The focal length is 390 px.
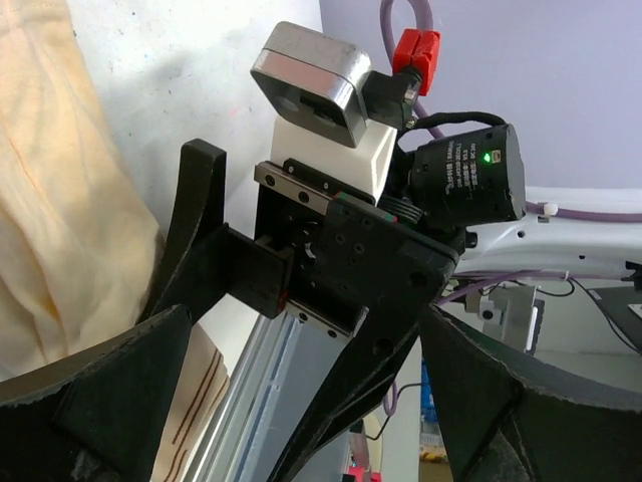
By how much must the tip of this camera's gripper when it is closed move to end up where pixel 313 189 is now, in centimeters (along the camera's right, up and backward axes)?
(0.2, 5.0, -3.2)

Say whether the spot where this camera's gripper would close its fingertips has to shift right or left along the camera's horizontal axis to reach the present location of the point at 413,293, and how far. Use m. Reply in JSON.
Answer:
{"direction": "right", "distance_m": 0.043}

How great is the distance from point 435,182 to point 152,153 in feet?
0.531

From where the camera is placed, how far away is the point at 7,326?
5.52 inches

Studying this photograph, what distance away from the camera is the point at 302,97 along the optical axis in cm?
14.5

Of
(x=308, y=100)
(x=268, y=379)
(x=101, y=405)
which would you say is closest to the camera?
(x=101, y=405)

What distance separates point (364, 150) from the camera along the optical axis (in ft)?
0.553

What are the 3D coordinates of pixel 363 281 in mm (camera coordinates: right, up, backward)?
(16, -17, -179)

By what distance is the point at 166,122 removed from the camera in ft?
0.750

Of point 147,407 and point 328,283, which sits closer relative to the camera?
point 147,407

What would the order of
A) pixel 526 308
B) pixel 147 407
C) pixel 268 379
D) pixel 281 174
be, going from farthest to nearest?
pixel 526 308 → pixel 268 379 → pixel 281 174 → pixel 147 407

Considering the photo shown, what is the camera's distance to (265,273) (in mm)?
215

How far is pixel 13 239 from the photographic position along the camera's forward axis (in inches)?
5.19

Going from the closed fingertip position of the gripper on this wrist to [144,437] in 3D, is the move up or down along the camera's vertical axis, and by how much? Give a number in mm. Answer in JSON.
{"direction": "down", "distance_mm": 30}

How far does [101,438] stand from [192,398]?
0.135 meters

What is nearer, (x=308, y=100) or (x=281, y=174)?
(x=308, y=100)

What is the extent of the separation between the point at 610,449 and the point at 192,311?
201 mm

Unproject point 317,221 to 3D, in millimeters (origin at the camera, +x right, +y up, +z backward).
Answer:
(-5, 11, -197)

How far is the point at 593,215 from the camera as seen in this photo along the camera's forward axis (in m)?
0.347

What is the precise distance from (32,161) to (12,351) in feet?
0.231

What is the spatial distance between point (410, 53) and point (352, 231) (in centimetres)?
7.4

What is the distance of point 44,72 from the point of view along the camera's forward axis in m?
0.142

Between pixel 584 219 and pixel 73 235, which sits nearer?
pixel 73 235

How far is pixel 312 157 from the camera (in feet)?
0.586

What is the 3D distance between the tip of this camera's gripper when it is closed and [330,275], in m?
0.045

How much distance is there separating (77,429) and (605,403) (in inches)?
3.78

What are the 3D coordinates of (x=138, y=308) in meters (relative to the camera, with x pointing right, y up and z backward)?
(-0.096, -0.033, -0.198)
